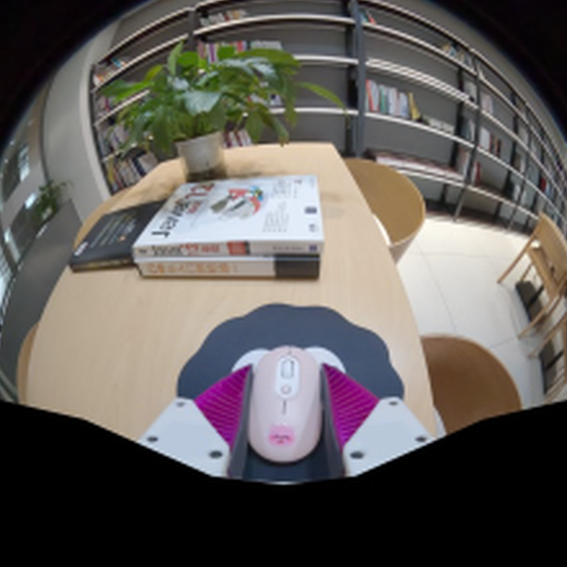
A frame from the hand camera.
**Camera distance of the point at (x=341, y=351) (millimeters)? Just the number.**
213

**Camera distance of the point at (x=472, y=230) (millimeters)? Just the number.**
1602

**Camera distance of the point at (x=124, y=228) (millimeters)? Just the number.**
352

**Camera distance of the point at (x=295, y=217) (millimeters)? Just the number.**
281

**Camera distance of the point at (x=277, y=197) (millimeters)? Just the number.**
320

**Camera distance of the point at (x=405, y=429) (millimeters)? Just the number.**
70

